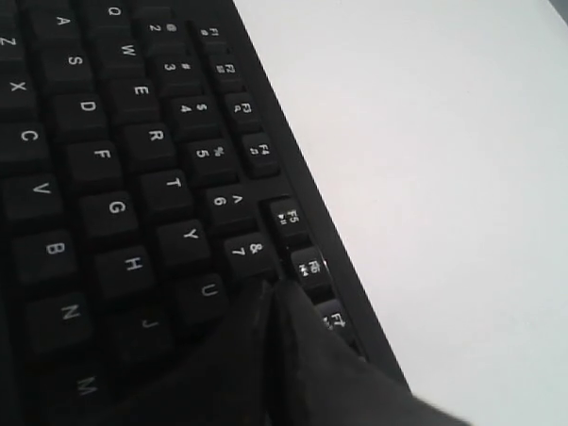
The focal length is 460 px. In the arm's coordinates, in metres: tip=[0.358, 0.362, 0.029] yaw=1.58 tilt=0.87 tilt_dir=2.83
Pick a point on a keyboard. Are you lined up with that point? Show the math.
Keyboard: at (106, 170)
Spot straight below the gripper: (248, 347)
Offset right in the image: about -0.047 m
Offset up in the image: about 0.050 m
Image right, in the arm's axes = (cos(yaw), sin(yaw)) = (cos(1.58), sin(1.58)) = (-0.009, 1.000)
Image up, in the arm's axes = (-sin(yaw), cos(yaw)) = (-1.000, -0.009)
Move = offset right * image right + offset up * image up = -0.047 * (-0.009, 1.000) + 0.050 * (-1.000, -0.009) = (-0.050, -0.047) m
Goal = tip + move = (0.358, 0.362) + (-0.050, -0.047) = (0.308, 0.315) m
Length of the move = sqrt((-0.050)^2 + (-0.047)^2) = 0.069 m
Lined up (within 0.02 m)? 0.069 >= 0.02, so no
